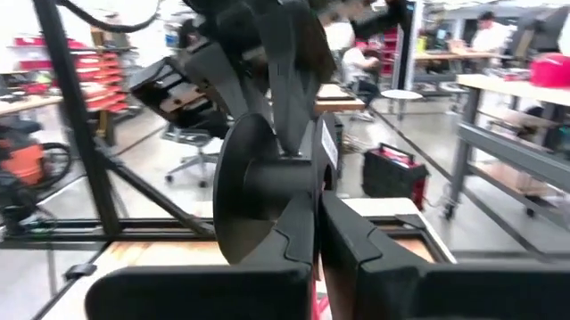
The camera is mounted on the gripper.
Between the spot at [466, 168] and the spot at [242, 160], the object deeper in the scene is the spot at [466, 168].
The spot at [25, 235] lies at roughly 2.2 ft from the camera.
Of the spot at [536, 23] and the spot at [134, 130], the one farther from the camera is the spot at [134, 130].
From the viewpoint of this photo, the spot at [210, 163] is 9.6 ft away.
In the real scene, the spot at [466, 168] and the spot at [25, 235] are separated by 7.2 ft, point to point.
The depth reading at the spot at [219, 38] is 0.6 ft.
